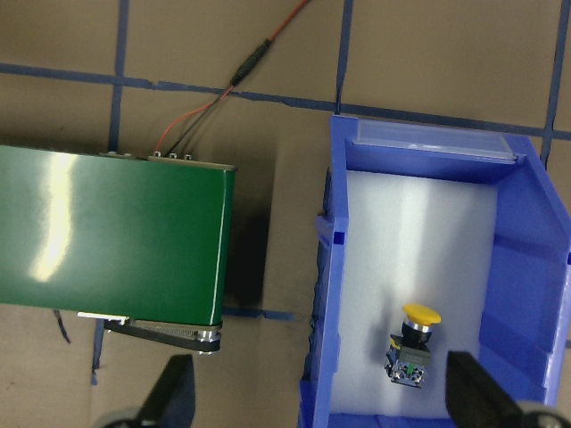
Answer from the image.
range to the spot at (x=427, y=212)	436 millimeters
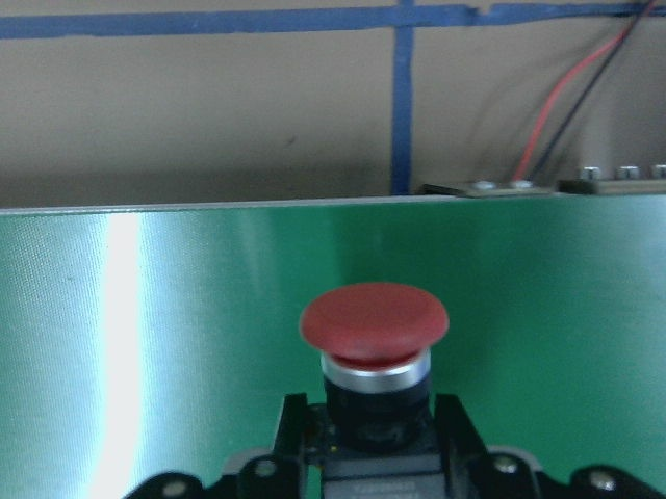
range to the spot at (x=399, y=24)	235 millimeters
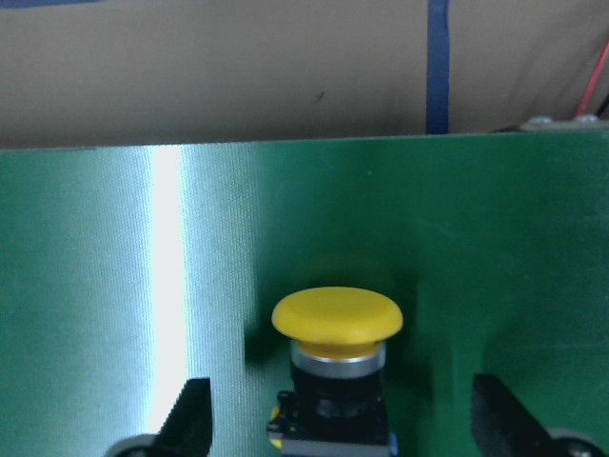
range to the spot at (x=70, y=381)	169 millimeters
